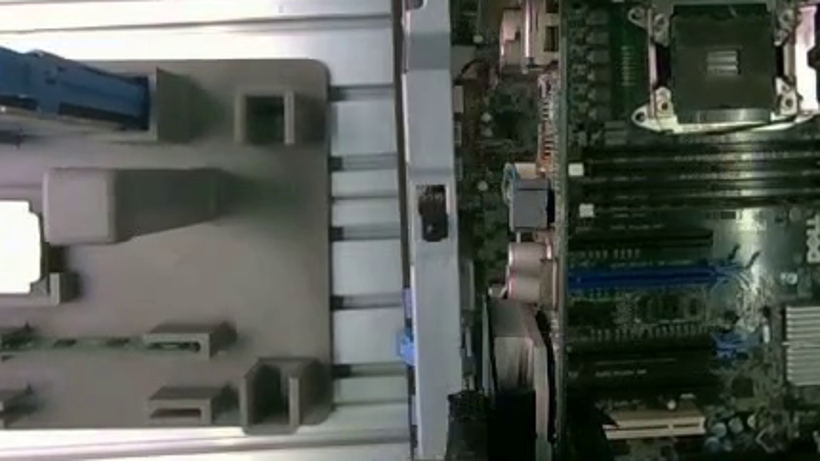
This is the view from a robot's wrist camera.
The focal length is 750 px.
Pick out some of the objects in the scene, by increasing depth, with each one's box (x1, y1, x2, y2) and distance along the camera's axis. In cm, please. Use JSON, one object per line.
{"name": "blue plastic part", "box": [713, 331, 751, 360], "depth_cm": 41.4}
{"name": "blue plastic part", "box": [568, 263, 740, 293], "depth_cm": 41.7}

